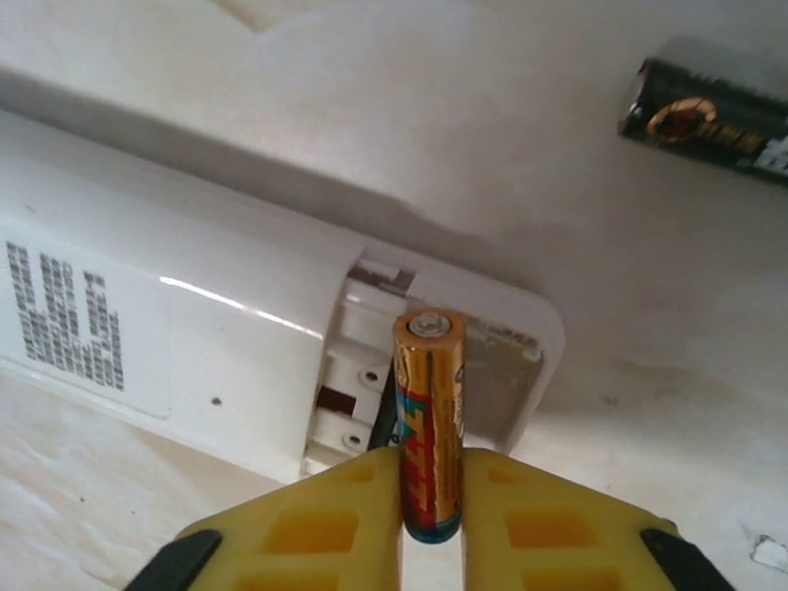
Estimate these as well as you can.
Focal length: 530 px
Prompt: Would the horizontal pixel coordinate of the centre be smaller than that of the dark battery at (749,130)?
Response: yes

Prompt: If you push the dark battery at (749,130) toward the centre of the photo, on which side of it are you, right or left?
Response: right

